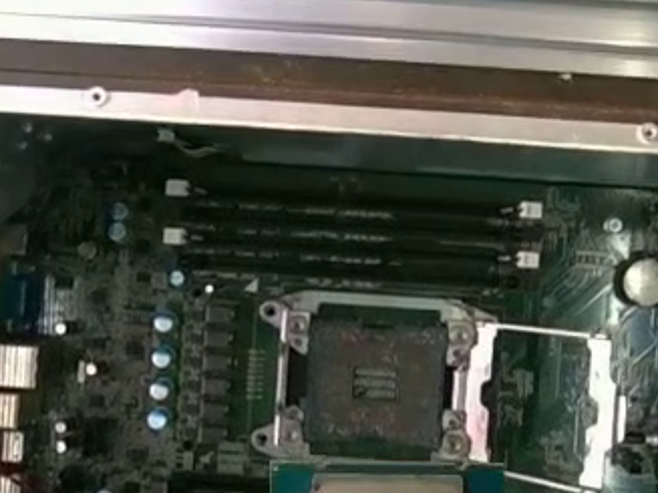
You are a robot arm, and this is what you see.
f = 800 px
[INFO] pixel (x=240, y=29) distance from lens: 373mm.
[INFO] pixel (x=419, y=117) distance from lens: 198mm.
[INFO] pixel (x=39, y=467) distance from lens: 341mm.
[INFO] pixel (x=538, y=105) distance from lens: 197mm.
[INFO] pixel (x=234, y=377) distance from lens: 345mm.
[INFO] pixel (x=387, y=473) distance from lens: 168mm.
